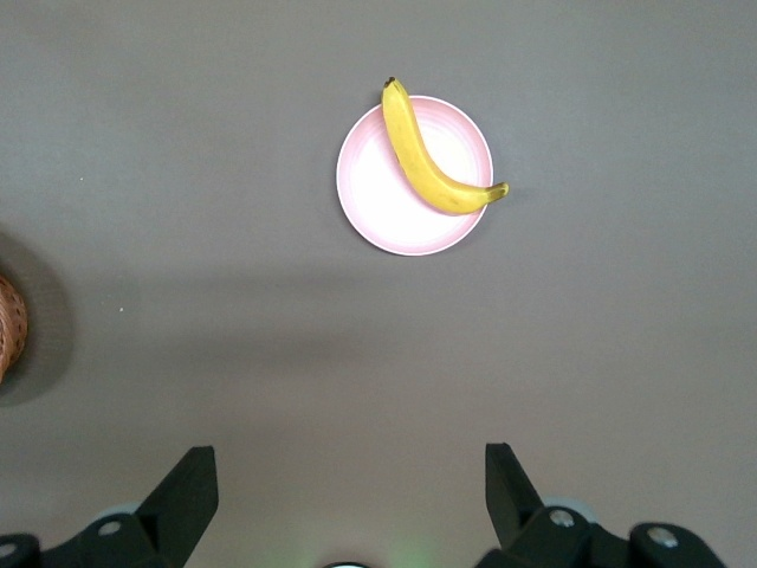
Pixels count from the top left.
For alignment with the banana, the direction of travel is right.
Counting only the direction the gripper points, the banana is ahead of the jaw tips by 41.6 cm.
